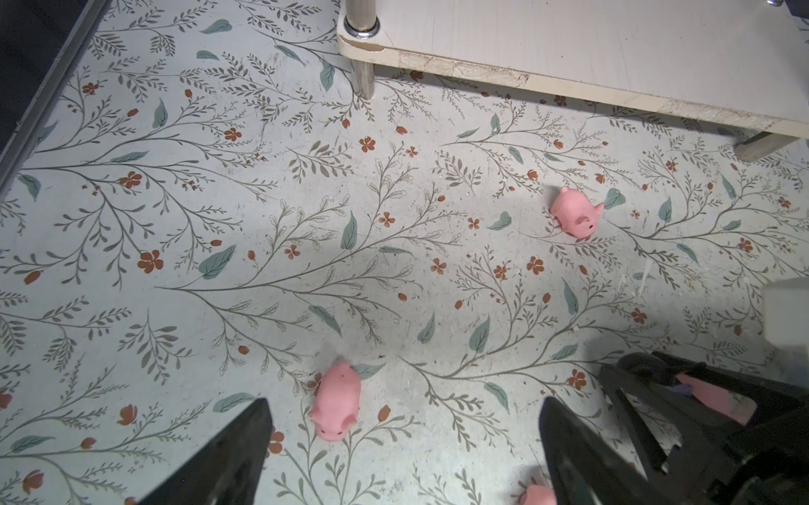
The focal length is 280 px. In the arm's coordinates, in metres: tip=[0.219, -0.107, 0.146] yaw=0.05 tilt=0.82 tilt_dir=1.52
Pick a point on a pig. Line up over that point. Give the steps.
Pig: at (336, 404)
Where the gripper would land: (382, 387)
Error right in the image ~ -0.032 m
Error up in the image ~ -0.007 m
Image right, in the arm's axes = (cos(yaw), sin(yaw)) = (cos(0.05), sin(0.05)) = (0.999, 0.050)
Image up, in the arm's axes = (-sin(yaw), cos(yaw)) = (-0.050, 0.999)
Move = error right * image right + error up * image up = -0.032 * (0.999, 0.050) + (-0.007) * (-0.050, 0.999) = (-0.032, -0.009) m
Target = tip + move = (0.219, -0.107) + (-0.032, -0.009) = (0.187, -0.116) m
Distance to move = sqrt((-0.032)**2 + (-0.009)**2) = 0.033 m
Lined up to begin with (within 0.02 m)? 0.033 >= 0.02, so no
